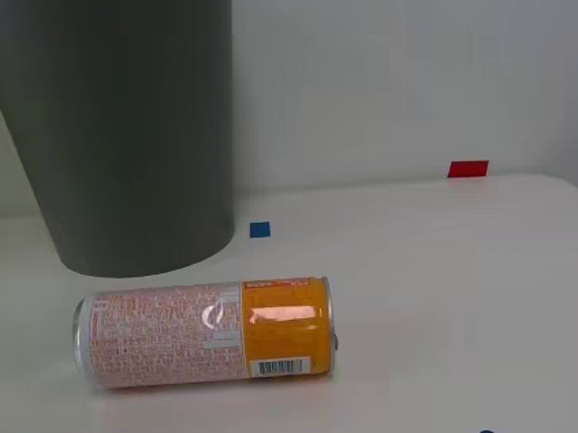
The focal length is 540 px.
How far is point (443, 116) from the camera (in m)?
0.574
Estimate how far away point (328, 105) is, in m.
0.558
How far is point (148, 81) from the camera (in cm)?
35.1
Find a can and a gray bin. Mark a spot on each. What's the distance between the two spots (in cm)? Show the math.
Can: pixel (205, 332), depth: about 27.0 cm
Gray bin: pixel (118, 118), depth: about 35.7 cm
Difference in the image plane: about 15.5 cm
Depth difference = 35.7 - 27.0 = 8.7 cm
Distance = sqrt(difference in the image plane^2 + depth difference^2) = sqrt(15.5^2 + 8.7^2) = 17.8 cm
